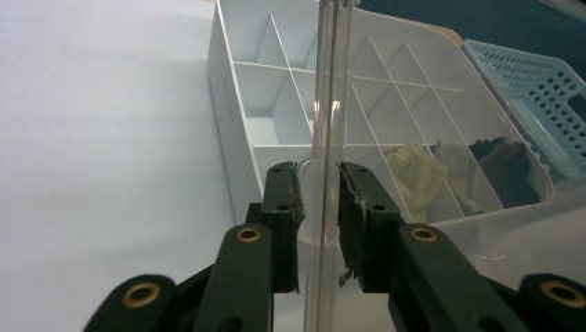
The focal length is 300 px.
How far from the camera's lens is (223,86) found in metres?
0.23

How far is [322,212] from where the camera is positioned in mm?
101

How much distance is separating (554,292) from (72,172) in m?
0.25

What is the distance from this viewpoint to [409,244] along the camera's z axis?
0.07 metres

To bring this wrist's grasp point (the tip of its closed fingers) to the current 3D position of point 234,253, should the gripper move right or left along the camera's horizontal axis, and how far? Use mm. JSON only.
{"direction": "left", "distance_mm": 22}

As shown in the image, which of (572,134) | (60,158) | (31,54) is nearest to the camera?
(60,158)

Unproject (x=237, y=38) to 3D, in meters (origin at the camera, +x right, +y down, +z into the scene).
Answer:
(-0.057, -0.129, 0.302)

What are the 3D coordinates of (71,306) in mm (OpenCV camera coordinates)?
(-125, 79, 167)

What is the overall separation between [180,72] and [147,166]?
0.352 ft

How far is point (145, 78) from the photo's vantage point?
26.6cm

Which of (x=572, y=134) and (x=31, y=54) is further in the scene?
(x=572, y=134)

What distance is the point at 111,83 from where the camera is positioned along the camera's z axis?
0.25m

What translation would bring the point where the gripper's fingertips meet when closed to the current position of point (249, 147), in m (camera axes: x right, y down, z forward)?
(-0.035, -0.018, 0.063)

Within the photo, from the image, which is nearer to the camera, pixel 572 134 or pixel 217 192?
pixel 217 192

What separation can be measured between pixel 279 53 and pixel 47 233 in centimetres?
22.0

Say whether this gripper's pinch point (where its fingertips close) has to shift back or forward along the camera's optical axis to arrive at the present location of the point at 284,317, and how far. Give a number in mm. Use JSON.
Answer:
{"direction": "forward", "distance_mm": 94}

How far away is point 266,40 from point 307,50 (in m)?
0.06

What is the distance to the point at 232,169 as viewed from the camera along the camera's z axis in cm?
22.3

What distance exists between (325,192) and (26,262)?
18.2cm

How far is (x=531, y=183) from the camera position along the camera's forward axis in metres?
0.29

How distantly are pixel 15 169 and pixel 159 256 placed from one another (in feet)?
0.35

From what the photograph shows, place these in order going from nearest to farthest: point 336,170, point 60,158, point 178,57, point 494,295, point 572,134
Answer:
point 494,295 < point 336,170 < point 60,158 < point 178,57 < point 572,134

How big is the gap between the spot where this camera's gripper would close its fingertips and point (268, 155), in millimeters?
113

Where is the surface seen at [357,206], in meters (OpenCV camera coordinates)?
(0.018, 0.011, 0.083)

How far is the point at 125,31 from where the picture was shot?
0.936 feet

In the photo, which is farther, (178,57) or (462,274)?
(178,57)

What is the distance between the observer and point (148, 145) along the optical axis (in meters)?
0.23
